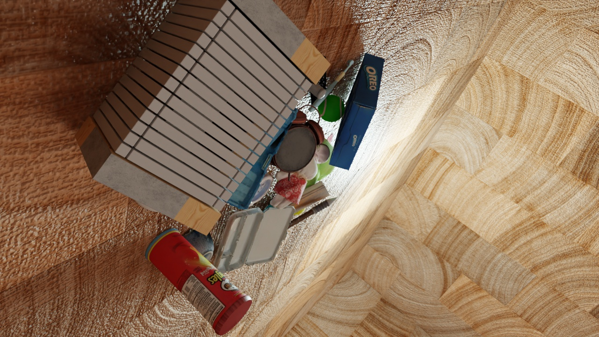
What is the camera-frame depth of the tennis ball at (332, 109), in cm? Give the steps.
Opposite edges: (341, 98), (322, 119)
Actual span across the view ≈ 6.7 cm
Apparent span = sqrt((341 - 322)^2 + (119 - 98)^2) = 28 px
Focal length ≈ 430 px
Depth = focal length * actual span / apparent span = 430 * 6.7 / 28 = 102.9 cm
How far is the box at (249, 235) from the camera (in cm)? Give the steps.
Opposite edges: (214, 265), (294, 208)
Actual span across the view ≈ 24.4 cm
Apparent span = sqrt((294 - 214)^2 + (265 - 208)^2) = 98 px
Depth = focal length * actual span / apparent span = 430 * 24.4 / 98 = 107.1 cm
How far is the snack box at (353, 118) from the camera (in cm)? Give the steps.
Opposite edges: (377, 56), (340, 167)
Actual span across the view ≈ 28.8 cm
Apparent span = sqrt((377 - 340)^2 + (167 - 56)^2) = 117 px
Depth = focal length * actual span / apparent span = 430 * 28.8 / 117 = 105.8 cm
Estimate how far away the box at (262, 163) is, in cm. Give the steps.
Opposite edges: (297, 110), (235, 207)
Actual span across the view ≈ 21.0 cm
Apparent span = sqrt((297 - 235)^2 + (207 - 110)^2) = 115 px
Depth = focal length * actual span / apparent span = 430 * 21.0 / 115 = 78.5 cm
